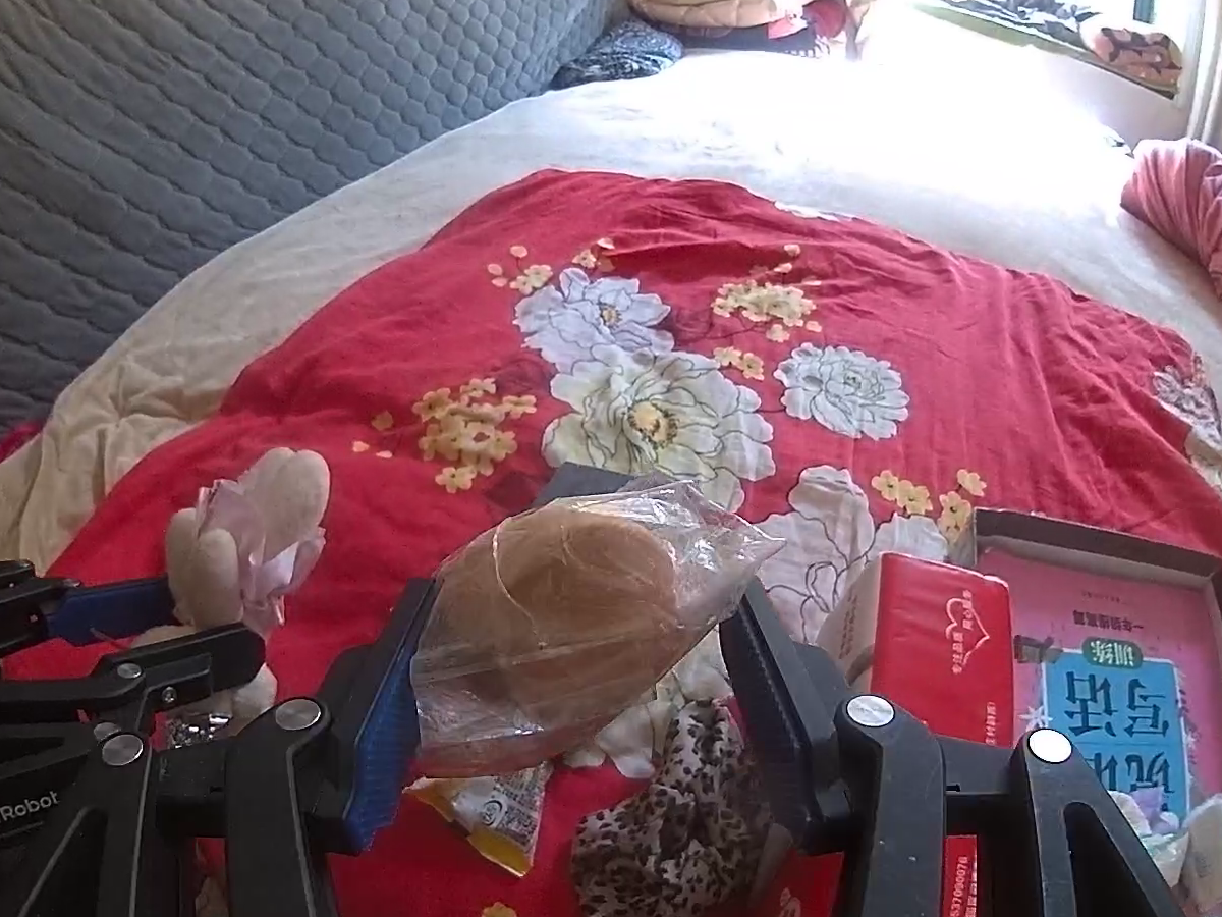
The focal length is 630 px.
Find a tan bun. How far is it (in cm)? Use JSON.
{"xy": [564, 592], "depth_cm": 10.0}
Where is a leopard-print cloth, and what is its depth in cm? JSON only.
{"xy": [655, 859], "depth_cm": 20.5}
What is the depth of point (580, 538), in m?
0.10
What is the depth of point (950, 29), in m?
1.96
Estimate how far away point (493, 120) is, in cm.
98.6
